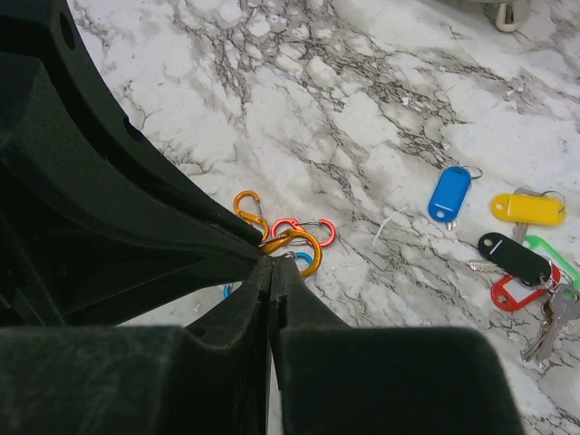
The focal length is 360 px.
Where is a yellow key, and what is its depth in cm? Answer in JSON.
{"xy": [536, 210], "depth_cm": 25.8}
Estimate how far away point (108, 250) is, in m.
0.113
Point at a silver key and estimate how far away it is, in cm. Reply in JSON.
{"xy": [565, 303], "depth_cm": 23.2}
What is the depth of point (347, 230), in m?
0.282
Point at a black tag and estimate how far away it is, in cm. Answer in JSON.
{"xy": [520, 262], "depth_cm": 24.6}
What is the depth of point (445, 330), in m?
0.034
